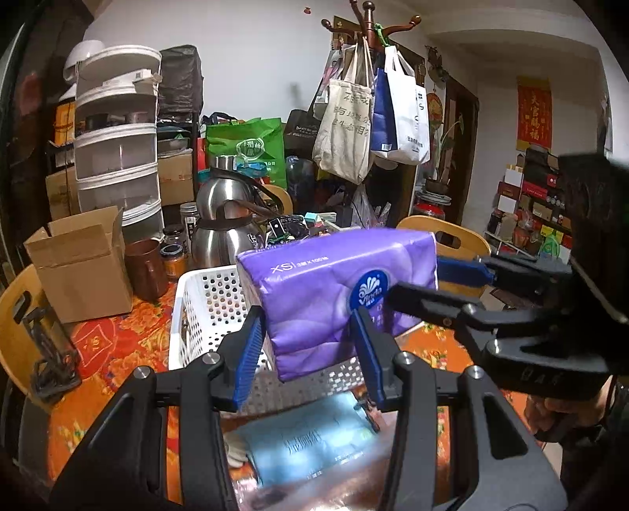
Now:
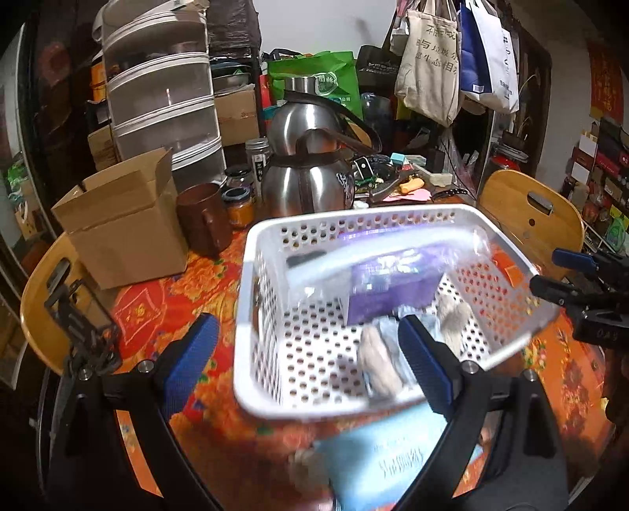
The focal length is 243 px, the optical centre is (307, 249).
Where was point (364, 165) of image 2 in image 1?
[277, 225]
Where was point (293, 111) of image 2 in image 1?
[216, 185]
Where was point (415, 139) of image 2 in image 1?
[333, 197]
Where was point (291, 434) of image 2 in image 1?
hidden
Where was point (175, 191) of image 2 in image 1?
[123, 244]
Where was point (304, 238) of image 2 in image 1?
[219, 284]
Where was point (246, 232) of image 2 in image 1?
[177, 281]
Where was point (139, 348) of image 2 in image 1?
[96, 370]
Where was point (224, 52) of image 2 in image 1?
[170, 115]
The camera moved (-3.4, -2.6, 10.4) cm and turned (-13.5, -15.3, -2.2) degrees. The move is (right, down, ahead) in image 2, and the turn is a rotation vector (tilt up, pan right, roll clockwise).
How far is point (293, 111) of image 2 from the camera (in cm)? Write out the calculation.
Match in image 1: (216, 185)
Lens distortion: too large to triangulate
Depth by eye ≈ 32.2 cm
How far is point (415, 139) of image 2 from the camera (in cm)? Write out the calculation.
Match in image 1: (333, 197)
Lens distortion: too large to triangulate
Depth by eye ≈ 84.5 cm
